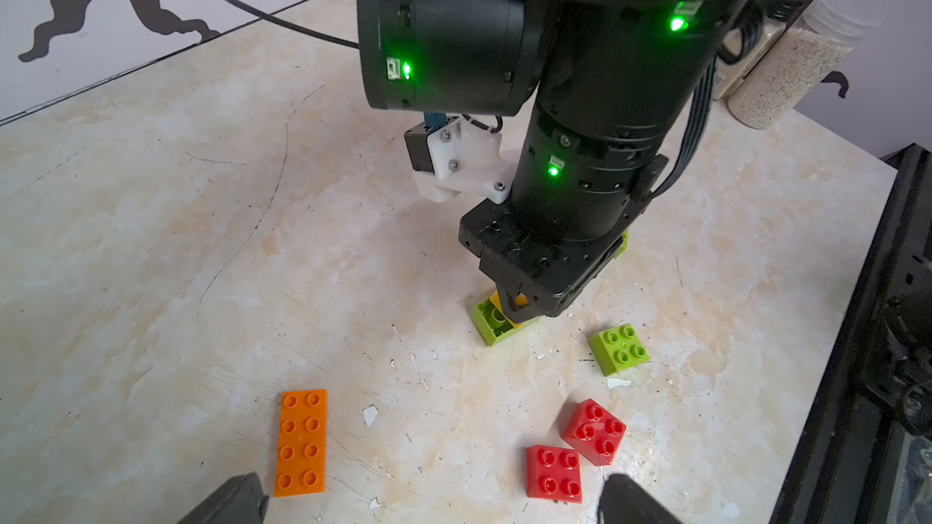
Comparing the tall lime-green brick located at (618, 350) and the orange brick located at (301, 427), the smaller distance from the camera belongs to the orange brick.
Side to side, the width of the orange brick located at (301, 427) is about 3 centimeters.
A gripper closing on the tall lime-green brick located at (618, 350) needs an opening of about 4 centimeters.
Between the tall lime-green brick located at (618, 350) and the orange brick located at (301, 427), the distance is 25 centimeters.
